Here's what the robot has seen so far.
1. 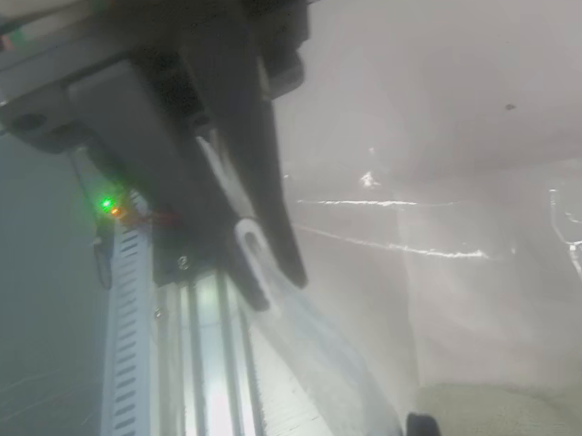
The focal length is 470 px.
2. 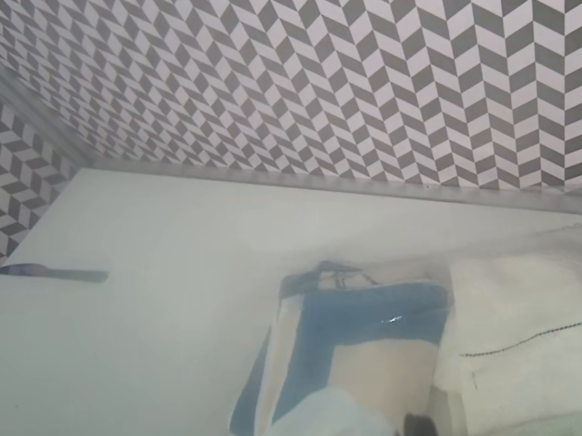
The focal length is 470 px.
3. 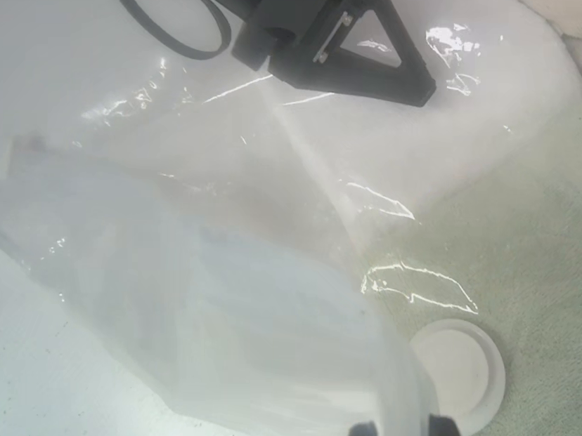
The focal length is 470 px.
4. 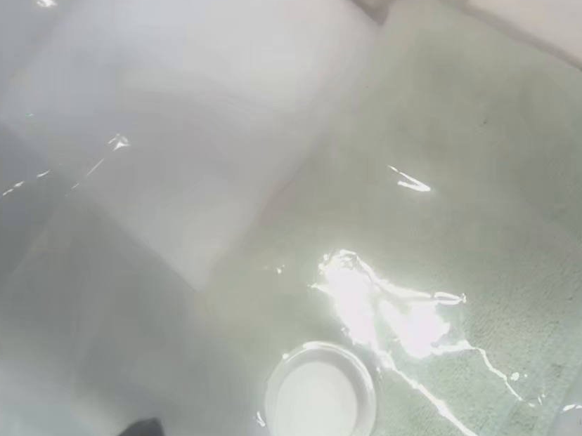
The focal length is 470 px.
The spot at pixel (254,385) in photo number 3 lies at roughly 28.0cm from the camera.
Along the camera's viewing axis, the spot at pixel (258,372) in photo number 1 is 41.8cm out.
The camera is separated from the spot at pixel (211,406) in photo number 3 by 29.1cm.
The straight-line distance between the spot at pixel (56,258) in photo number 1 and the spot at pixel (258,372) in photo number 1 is 27.1cm.
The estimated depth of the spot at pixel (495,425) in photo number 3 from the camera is 23.3cm.
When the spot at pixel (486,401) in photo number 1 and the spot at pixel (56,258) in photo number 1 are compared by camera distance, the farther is the spot at pixel (56,258) in photo number 1.
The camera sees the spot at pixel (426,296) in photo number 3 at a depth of 25.7cm.
